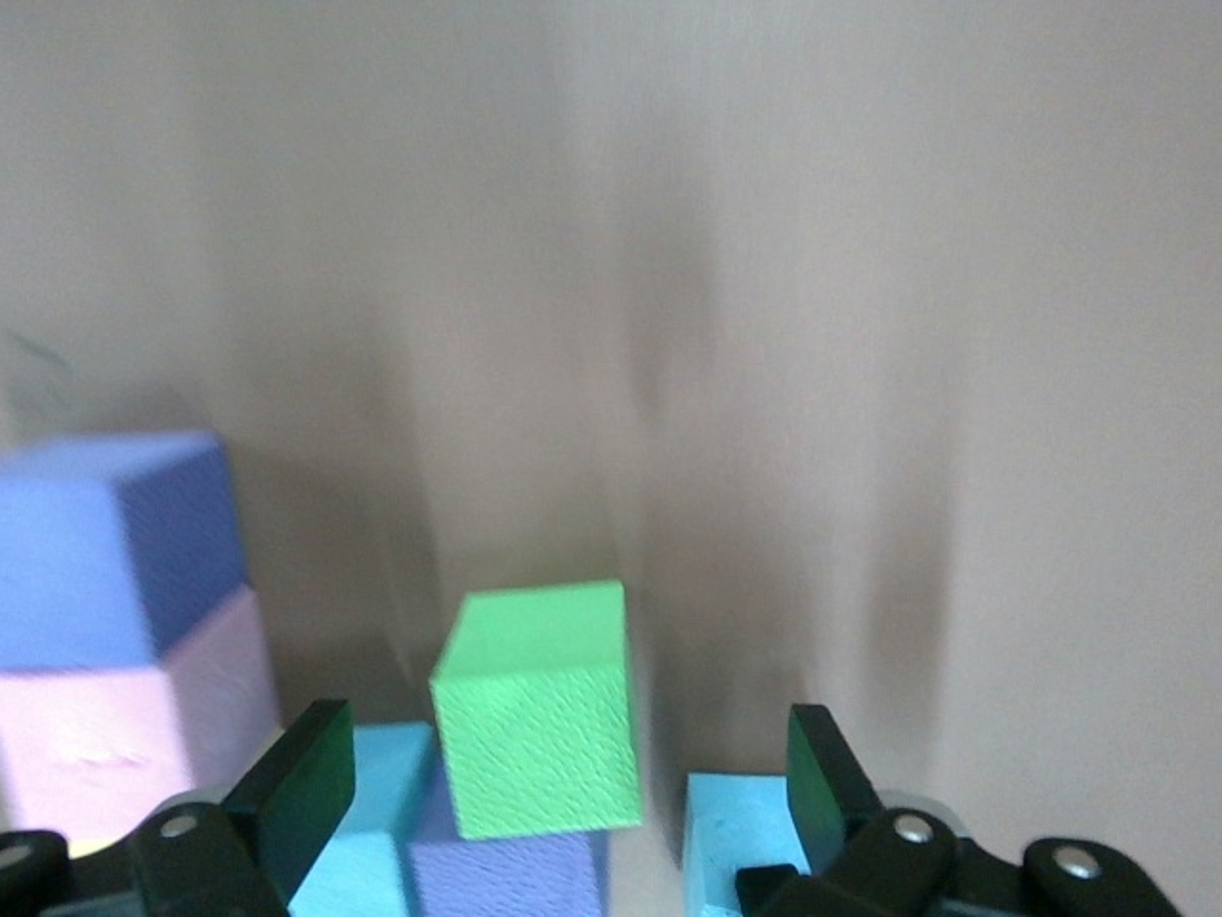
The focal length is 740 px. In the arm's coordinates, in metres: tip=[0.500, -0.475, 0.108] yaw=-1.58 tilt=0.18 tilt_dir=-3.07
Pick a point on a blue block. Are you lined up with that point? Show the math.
Blue block: pixel (121, 543)
Where the gripper would land: (584, 553)
Offset right in the image: about -0.132 m
Offset up in the image: about 0.029 m
Image right, in the arm's axes = (cos(yaw), sin(yaw)) = (cos(-1.58), sin(-1.58)) = (-0.009, -1.000)
Image up, in the arm's axes = (-sin(yaw), cos(yaw)) = (1.000, -0.009)
Move = offset right * image right + offset up * image up = -0.132 * (-0.009, -1.000) + 0.029 * (1.000, -0.009) = (0.030, 0.132) m
Target = tip + move = (0.500, -0.475) + (0.030, 0.132) = (0.530, -0.343) m
Length of the move = sqrt(0.030^2 + 0.132^2) = 0.135 m
Lined up (within 0.02 m)? 0.135 >= 0.02, so no
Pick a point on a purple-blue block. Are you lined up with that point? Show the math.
Purple-blue block: pixel (545, 874)
Where the gripper would land: (584, 553)
Offset right in the image: about -0.015 m
Offset up in the image: about -0.092 m
Image right, in the arm's axes = (cos(yaw), sin(yaw)) = (cos(-1.58), sin(-1.58)) = (-0.009, -1.000)
Image up, in the arm's axes = (-sin(yaw), cos(yaw)) = (1.000, -0.009)
Move = offset right * image right + offset up * image up = -0.015 * (-0.009, -1.000) + (-0.092) * (1.000, -0.009) = (-0.092, 0.016) m
Target = tip + move = (0.500, -0.475) + (-0.092, 0.016) = (0.408, -0.459) m
Length of the move = sqrt((-0.092)^2 + 0.016^2) = 0.093 m
Lined up (within 0.02 m)? 0.093 >= 0.02, so no
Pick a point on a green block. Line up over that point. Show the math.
Green block: pixel (531, 677)
Where the gripper would land: (584, 553)
Offset right in the image: about -0.015 m
Offset up in the image: about -0.015 m
Image right, in the arm's axes = (cos(yaw), sin(yaw)) = (cos(-1.58), sin(-1.58)) = (-0.009, -1.000)
Image up, in the arm's axes = (-sin(yaw), cos(yaw)) = (1.000, -0.009)
Move = offset right * image right + offset up * image up = -0.015 * (-0.009, -1.000) + (-0.015) * (1.000, -0.009) = (-0.015, 0.015) m
Target = tip + move = (0.500, -0.475) + (-0.015, 0.015) = (0.485, -0.460) m
Length of the move = sqrt((-0.015)^2 + 0.015^2) = 0.021 m
Already lined up (within 0.02 m)? 0.021 >= 0.02, so no
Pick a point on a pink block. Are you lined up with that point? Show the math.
Pink block: pixel (104, 744)
Where the gripper would land: (584, 553)
Offset right in the image: about -0.150 m
Offset up in the image: about -0.036 m
Image right, in the arm's axes = (cos(yaw), sin(yaw)) = (cos(-1.58), sin(-1.58)) = (-0.009, -1.000)
Image up, in the arm's axes = (-sin(yaw), cos(yaw)) = (1.000, -0.009)
Move = offset right * image right + offset up * image up = -0.150 * (-0.009, -1.000) + (-0.036) * (1.000, -0.009) = (-0.035, 0.150) m
Target = tip + move = (0.500, -0.475) + (-0.035, 0.150) = (0.465, -0.325) m
Length of the move = sqrt((-0.035)^2 + 0.150^2) = 0.154 m
Lined up (within 0.02 m)? 0.154 >= 0.02, so no
